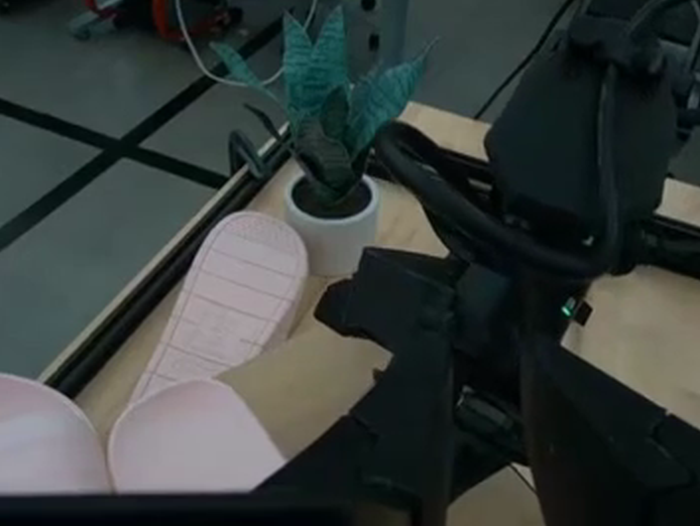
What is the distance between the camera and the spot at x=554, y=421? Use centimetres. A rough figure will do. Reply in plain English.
Seen from the camera, the spot at x=554, y=421 lies at a depth of 8 cm.

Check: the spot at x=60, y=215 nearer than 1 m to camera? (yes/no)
no

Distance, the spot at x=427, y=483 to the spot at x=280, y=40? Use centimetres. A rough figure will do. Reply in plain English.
The spot at x=280, y=40 lies at a distance from the spot at x=427, y=483 of about 290 cm.

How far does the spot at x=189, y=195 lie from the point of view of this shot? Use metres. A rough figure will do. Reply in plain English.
Along the camera's viewing axis, the spot at x=189, y=195 is 2.10 m out.

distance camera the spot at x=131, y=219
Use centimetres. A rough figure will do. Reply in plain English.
Measured from the camera, the spot at x=131, y=219 is 201 cm away.

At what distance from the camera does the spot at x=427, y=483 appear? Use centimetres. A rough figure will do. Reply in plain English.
Along the camera's viewing axis, the spot at x=427, y=483 is 7 cm out.

